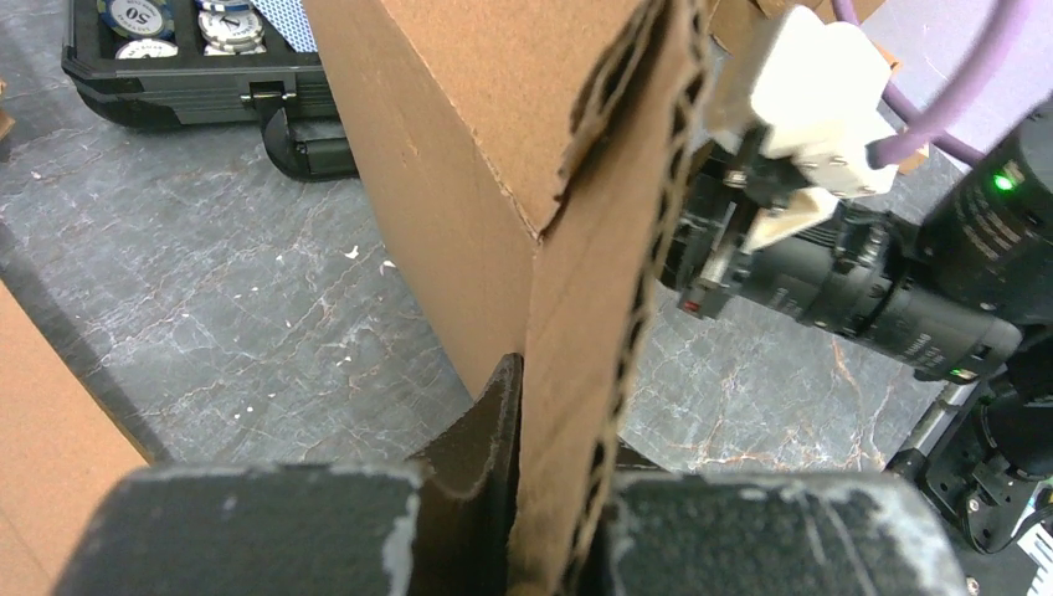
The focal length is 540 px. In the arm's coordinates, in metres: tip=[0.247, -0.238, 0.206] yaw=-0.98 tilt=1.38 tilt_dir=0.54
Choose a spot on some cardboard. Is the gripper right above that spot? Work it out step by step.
Cardboard: at (67, 453)
Going straight down, the gripper lands at: (456, 483)
Offset right in the picture ≈ -0.190 m
Offset up in the picture ≈ 0.004 m
Picture right, in the arm's axes = (cos(yaw), sin(yaw)) = (cos(-0.98), sin(-0.98)) = (0.557, -0.830)
Picture up, in the arm's axes = (-sin(yaw), cos(yaw)) = (0.830, 0.557)
Move = offset right × picture right + offset up × picture up = -0.190 × (0.557, -0.830) + 0.004 × (0.830, 0.557) = (-0.103, 0.160) m
Goal = tip + move = (0.247, -0.238) + (-0.103, 0.160) = (0.144, -0.078) m
Distance to move = √((-0.103)² + 0.160²) = 0.190 m
Lined up (within 0.02 m)? 0.190 ≥ 0.02, so no
